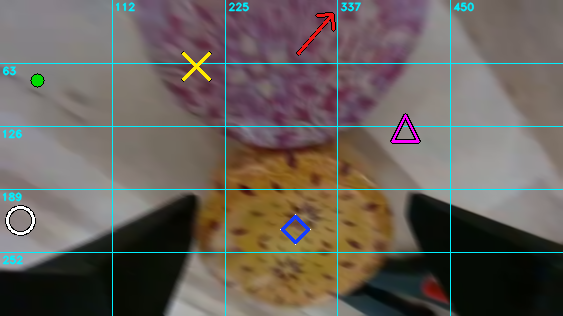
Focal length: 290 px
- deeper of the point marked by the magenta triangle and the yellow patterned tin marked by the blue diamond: the point marked by the magenta triangle
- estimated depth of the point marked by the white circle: 0.126m
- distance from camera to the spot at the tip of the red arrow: 0.056m
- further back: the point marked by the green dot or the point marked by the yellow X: the point marked by the green dot
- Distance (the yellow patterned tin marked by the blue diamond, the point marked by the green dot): 0.105m
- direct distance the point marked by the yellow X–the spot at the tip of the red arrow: 0.030m
